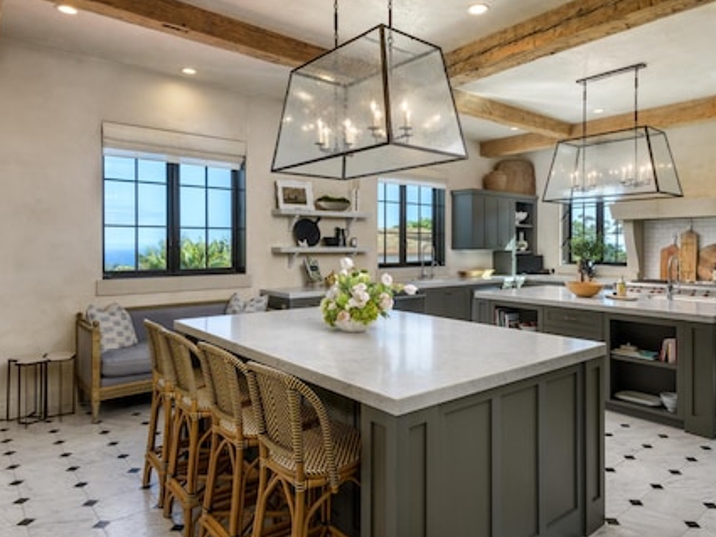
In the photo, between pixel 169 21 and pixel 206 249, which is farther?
pixel 206 249

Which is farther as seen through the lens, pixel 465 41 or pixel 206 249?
pixel 206 249

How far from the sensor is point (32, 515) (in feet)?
9.84

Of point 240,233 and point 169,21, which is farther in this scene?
point 240,233

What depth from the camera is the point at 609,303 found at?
4.37 meters

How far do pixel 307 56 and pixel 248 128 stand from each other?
1.75 metres

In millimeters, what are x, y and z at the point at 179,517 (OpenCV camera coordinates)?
(-926, 1306, 2921)

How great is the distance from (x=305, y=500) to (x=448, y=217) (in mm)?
6251

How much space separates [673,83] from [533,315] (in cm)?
276

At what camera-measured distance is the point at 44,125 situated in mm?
4699

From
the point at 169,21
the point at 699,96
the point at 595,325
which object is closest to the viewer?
the point at 169,21

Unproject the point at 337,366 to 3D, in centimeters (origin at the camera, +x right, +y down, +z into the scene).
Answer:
(-8, 41, 226)

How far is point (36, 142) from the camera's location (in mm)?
4670

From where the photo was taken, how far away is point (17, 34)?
4399 mm

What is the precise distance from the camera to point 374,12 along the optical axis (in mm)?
3647

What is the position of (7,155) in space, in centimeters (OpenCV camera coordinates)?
(-286, -94, 456)

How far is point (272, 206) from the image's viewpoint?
19.6 feet

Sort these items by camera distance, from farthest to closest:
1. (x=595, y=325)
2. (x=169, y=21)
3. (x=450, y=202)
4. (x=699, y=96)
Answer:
(x=450, y=202) → (x=699, y=96) → (x=595, y=325) → (x=169, y=21)

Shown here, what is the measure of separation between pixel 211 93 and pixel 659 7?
4.20 meters

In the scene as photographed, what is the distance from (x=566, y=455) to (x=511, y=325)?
8.84ft

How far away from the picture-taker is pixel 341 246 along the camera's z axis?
21.0ft

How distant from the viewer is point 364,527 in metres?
1.95

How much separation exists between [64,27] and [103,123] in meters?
0.91
